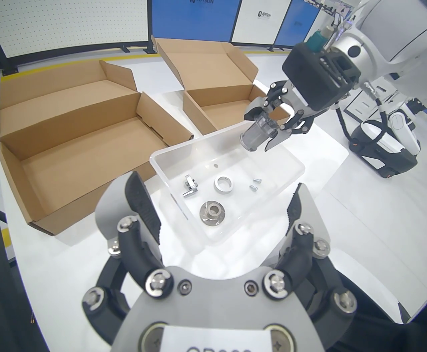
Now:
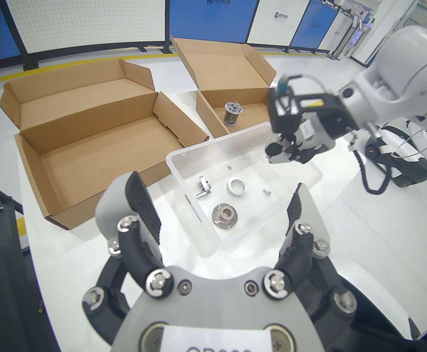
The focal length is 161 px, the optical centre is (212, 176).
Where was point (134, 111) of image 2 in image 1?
[117, 113]
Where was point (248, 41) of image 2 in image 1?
[232, 40]
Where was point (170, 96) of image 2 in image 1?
[154, 96]
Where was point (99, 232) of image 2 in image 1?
[85, 236]
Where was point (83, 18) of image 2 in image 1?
[63, 19]
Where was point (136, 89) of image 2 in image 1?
[118, 90]
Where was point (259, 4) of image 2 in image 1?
[242, 3]
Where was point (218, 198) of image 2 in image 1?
[205, 196]
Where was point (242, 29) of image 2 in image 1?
[226, 28]
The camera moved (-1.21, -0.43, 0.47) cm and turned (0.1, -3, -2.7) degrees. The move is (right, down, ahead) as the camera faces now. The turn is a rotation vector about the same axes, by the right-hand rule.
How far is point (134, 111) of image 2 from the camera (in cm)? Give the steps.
Match in image 1: (117, 113)
Lens distortion: small
Without the rotation = (117, 113) rotated by (-0.1, 3, 2.7) degrees = (131, 111)
Disparity in x = 131 - 134 = -3 px, too small to triangulate
Estimated depth ≈ 44.2 cm
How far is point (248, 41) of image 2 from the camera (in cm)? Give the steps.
Match in image 1: (232, 40)
Lens distortion: too large to triangulate
Estimated depth ≈ 255.9 cm
